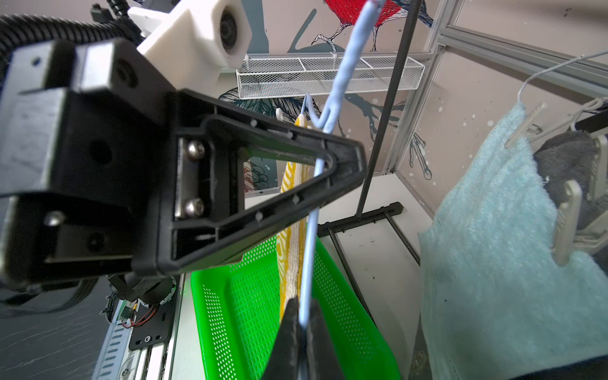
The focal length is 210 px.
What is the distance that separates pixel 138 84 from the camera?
0.069 meters

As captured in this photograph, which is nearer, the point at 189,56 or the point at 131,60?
the point at 131,60

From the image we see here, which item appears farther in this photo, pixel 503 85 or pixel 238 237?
pixel 503 85

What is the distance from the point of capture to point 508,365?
0.186 meters

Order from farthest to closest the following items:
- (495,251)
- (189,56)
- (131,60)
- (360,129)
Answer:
(360,129) > (495,251) > (189,56) > (131,60)

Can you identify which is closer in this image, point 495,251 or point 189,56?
point 189,56

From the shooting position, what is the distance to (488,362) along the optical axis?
0.205 m

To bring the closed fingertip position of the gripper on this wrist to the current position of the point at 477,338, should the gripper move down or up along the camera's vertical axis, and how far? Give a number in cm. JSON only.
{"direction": "down", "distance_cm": 9.4}

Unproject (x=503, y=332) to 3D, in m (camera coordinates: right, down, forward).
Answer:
(0.183, 0.123, 0.193)

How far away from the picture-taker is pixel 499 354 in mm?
194

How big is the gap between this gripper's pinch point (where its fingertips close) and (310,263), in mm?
23

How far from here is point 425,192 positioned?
0.728 metres

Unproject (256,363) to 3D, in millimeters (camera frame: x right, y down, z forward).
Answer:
(-87, 309, 402)

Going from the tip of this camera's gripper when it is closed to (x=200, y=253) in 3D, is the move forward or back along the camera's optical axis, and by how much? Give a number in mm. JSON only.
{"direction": "back", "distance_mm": 25}

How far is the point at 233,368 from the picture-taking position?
0.381 meters

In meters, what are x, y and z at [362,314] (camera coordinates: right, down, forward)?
(0.107, 0.209, 0.378)

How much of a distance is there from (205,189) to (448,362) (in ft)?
1.222

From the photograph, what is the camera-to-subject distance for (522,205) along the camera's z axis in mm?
210

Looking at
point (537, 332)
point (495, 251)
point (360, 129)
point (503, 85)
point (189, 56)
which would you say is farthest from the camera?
point (360, 129)

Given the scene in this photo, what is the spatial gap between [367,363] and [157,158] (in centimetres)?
45.6

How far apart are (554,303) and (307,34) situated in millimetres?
584

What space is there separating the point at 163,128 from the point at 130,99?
13 mm

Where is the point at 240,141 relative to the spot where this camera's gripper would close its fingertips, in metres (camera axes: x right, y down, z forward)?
(-0.029, -0.071, 0.003)

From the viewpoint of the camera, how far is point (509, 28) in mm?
441

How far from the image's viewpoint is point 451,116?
600 mm

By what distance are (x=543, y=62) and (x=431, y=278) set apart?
1.319ft

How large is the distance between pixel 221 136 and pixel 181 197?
31 millimetres
